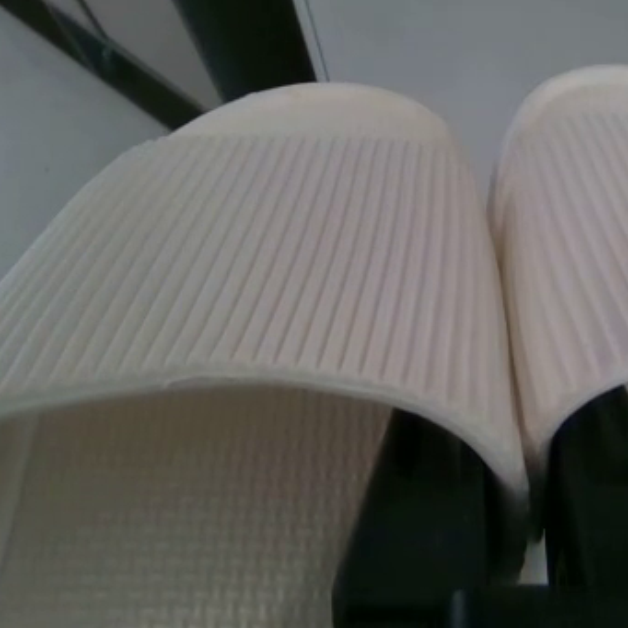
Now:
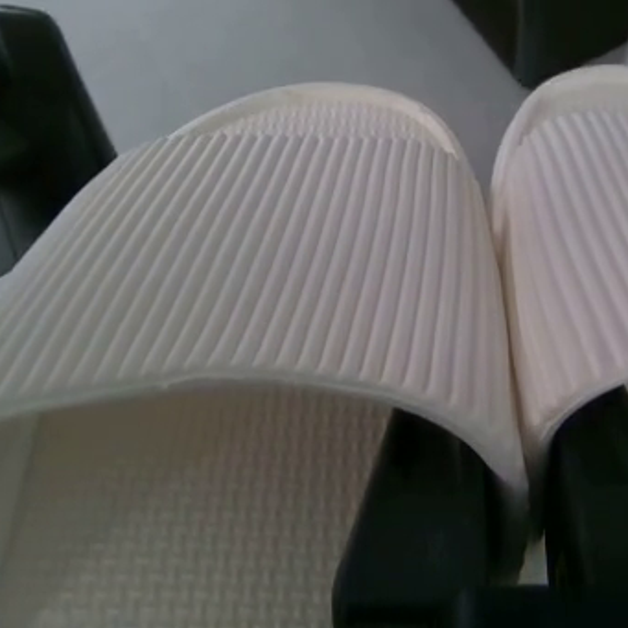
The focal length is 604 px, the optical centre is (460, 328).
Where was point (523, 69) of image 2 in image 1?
hidden
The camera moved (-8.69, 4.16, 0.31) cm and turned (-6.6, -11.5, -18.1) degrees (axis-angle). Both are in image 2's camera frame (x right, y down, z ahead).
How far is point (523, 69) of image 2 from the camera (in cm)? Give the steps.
In image 1: hidden, so can't triangulate
Depth ≈ 84.3 cm
